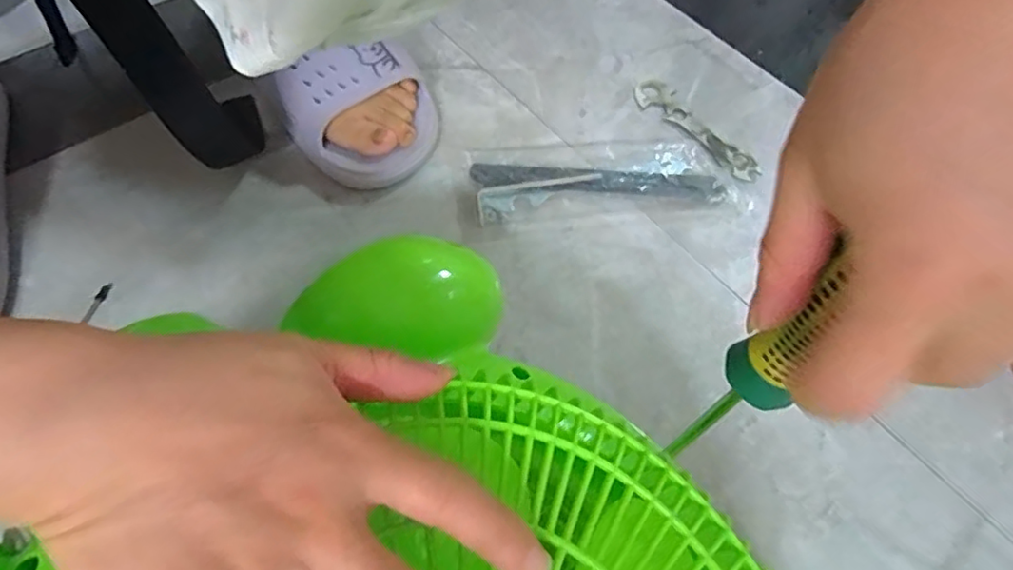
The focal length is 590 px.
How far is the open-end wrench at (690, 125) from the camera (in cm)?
50.7
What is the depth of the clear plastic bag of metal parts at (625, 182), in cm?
46.2
